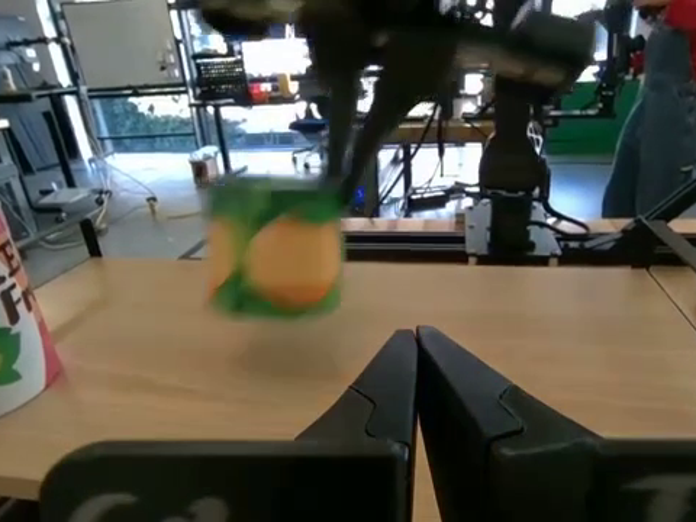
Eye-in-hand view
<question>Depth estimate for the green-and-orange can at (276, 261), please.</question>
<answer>205 millimeters</answer>
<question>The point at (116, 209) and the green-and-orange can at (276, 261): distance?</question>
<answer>3749 millimeters</answer>
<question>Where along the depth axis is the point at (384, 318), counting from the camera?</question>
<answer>258 millimeters</answer>
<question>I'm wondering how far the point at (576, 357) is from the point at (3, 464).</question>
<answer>238 millimeters</answer>
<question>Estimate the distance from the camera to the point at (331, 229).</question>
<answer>204 millimeters</answer>
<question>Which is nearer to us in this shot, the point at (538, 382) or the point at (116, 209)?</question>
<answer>the point at (538, 382)</answer>
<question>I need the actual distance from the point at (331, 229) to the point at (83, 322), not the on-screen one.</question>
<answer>169 millimeters</answer>
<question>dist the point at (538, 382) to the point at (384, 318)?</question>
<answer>89 millimeters</answer>
